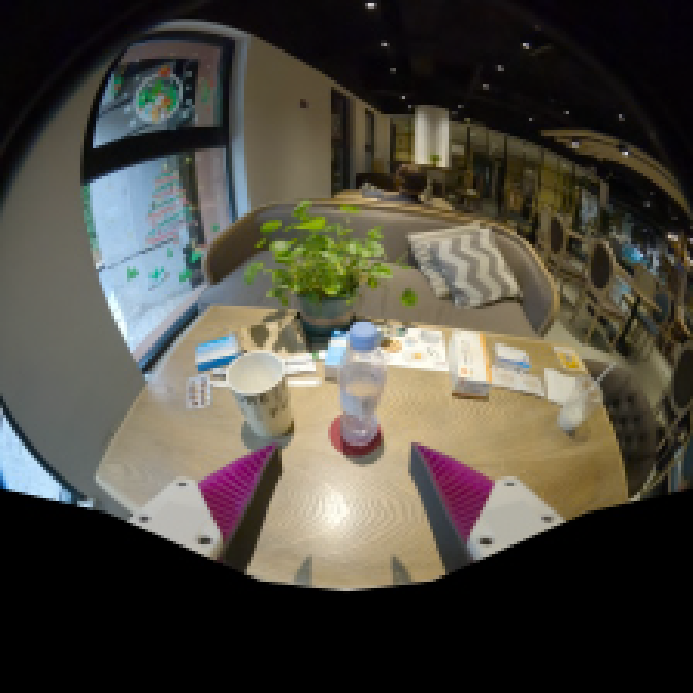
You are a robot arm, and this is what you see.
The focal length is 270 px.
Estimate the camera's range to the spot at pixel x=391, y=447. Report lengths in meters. 0.43
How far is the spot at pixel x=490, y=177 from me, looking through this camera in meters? 4.37
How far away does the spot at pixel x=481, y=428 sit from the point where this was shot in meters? 0.45
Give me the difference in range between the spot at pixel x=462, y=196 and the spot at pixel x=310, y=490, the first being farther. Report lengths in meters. 3.93
